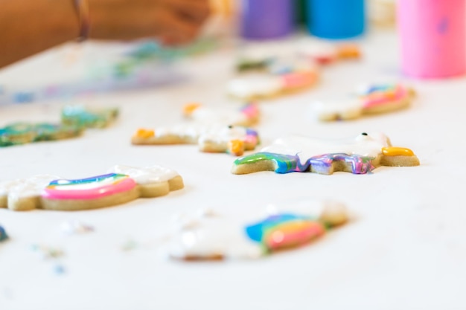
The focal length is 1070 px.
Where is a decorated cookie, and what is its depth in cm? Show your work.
Location: (327, 156)
Opposite edges: (234, 160), (412, 152)
Span in pixels = sqrt((412 - 234)**2 + (160 - 152)**2) = 178 px
Real span ~ 9.2 cm
Distance = focal length * real span / span in pixels = 1070 * 9.2 / 178 = 55.3 cm
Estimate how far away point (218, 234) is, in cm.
47.5
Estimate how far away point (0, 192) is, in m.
0.534
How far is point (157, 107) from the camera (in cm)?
70.1
